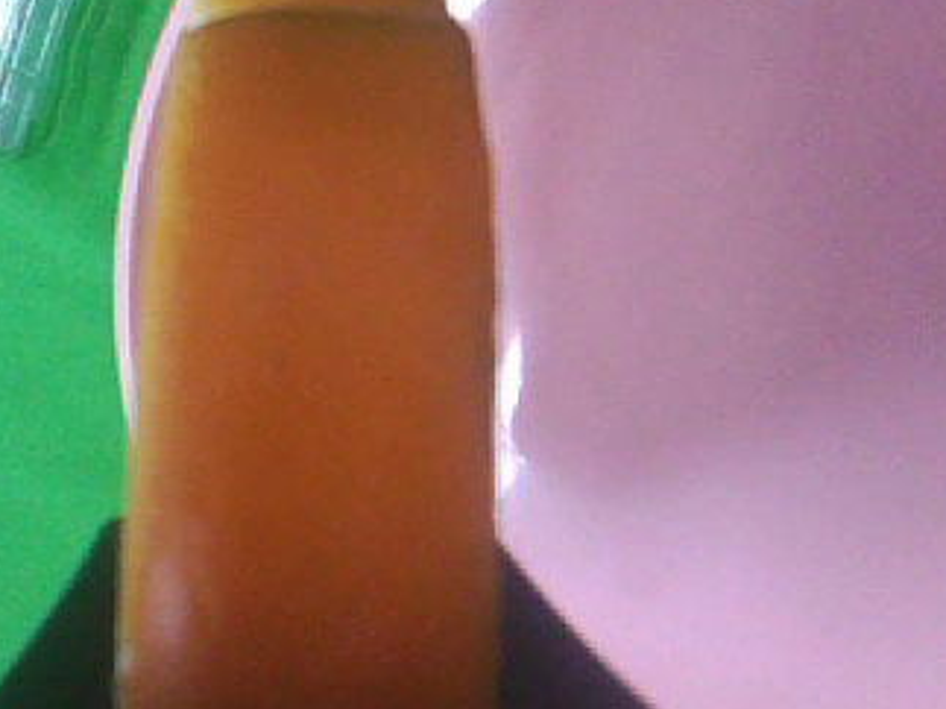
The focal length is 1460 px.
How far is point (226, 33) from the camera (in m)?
0.089
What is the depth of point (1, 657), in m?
0.325
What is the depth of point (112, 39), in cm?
27.0
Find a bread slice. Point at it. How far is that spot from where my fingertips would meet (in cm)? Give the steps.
Where the fingertips would meet: at (260, 612), depth ≈ 12.0 cm
Bread slice: at (306, 543), depth ≈ 7.7 cm
Ahead = object depth - fingertip depth = 7.7 - 12.0 = -4.3 cm
Right of the fingertips ≈ 0.2 cm
Down from the fingertips ≈ -1.5 cm
Straight-line distance = √(ahead² + right² + down²) = √((-4.3)² + 0.2² + (-1.5)²) = 4.6 cm
